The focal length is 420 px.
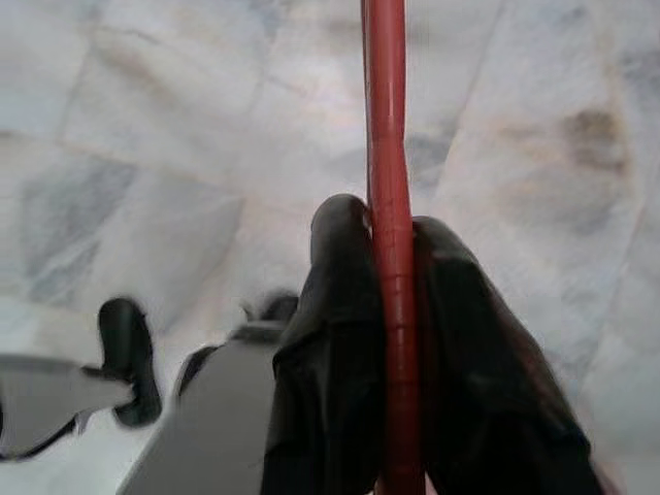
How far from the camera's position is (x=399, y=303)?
70mm

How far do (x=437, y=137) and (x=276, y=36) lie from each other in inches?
11.54

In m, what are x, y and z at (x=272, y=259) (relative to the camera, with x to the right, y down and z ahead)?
(-0.091, 0.026, 0.632)

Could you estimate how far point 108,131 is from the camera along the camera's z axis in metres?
0.635

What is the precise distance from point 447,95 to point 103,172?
1.769 feet

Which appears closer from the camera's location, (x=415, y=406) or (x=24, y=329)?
(x=415, y=406)

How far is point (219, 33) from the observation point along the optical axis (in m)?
0.642

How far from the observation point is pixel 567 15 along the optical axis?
0.651 metres

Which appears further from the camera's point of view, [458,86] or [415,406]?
[458,86]

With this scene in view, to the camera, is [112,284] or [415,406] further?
[112,284]

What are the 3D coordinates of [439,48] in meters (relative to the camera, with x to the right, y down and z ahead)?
(0.165, -0.299, 0.645)

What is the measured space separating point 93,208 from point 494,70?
651mm

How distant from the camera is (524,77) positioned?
647 mm

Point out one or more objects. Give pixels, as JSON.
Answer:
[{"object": "red hanger", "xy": [387, 124]}]

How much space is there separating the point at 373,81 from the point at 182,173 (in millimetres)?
605

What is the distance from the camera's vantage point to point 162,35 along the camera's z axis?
64.1 centimetres

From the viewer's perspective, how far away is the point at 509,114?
2.115ft

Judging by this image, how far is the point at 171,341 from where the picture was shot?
0.626m
